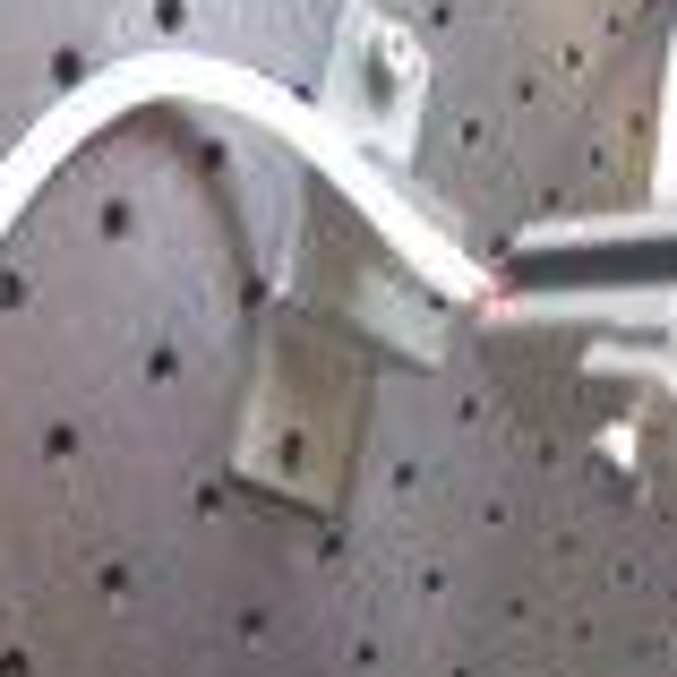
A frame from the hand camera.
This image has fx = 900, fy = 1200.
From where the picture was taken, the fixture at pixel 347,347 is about 20 cm away.
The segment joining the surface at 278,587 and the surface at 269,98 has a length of 8 cm.
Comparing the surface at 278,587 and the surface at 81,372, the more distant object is the surface at 278,587.
